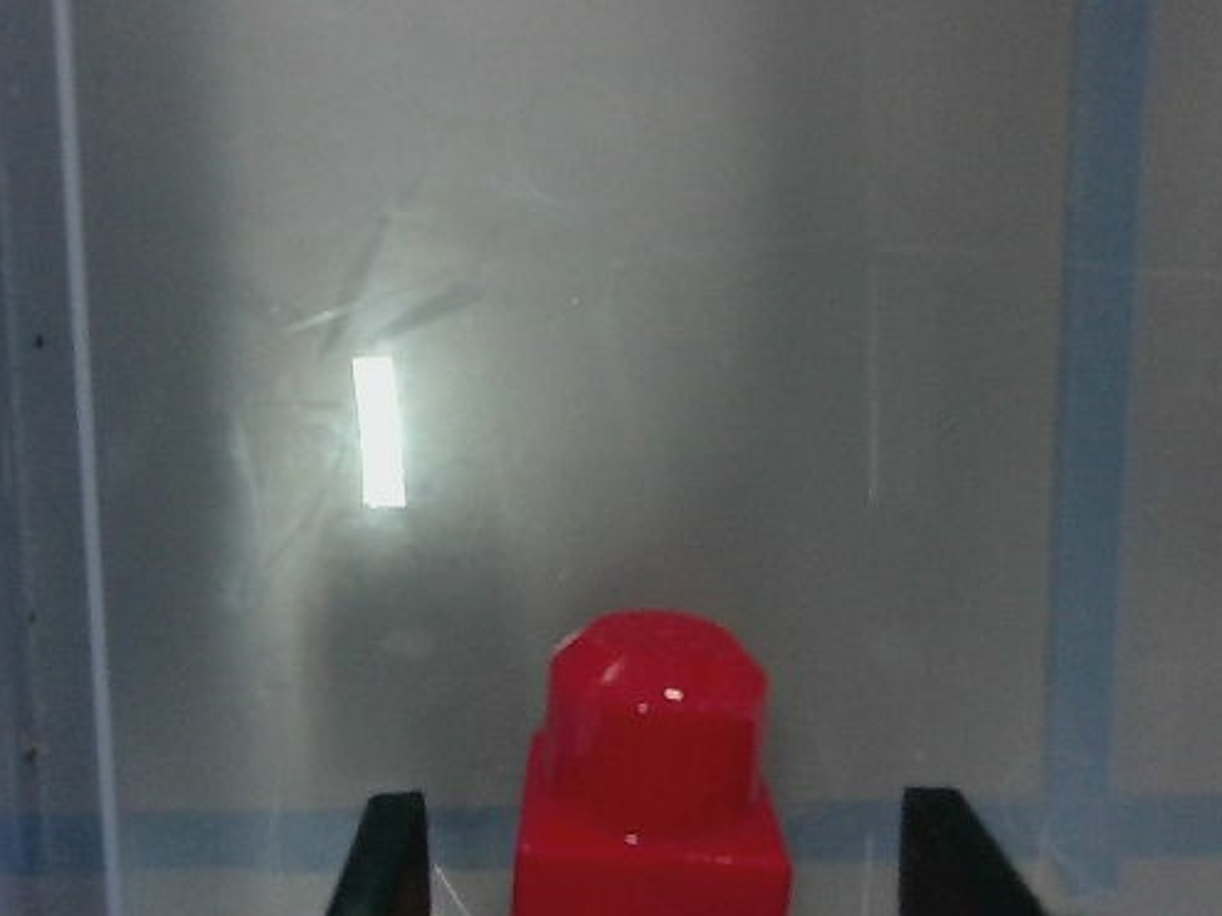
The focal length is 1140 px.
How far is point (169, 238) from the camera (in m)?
0.15
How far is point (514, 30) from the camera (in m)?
0.15
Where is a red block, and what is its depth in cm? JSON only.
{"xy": [650, 904], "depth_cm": 13.2}
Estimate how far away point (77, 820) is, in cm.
16.8
